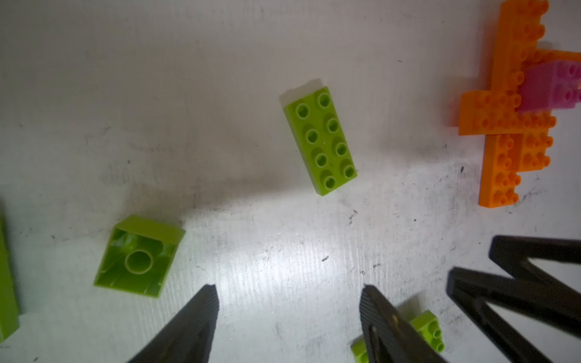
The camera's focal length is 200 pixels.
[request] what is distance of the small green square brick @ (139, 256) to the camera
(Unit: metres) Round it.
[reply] 0.11 metres
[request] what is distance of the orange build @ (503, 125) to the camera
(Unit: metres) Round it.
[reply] 0.16 metres
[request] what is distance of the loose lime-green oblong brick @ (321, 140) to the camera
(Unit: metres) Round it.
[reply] 0.14 metres
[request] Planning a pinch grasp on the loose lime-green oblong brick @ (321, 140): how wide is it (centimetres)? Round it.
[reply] 3 centimetres
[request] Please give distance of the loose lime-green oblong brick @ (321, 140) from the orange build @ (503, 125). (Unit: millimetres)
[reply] 151 millimetres
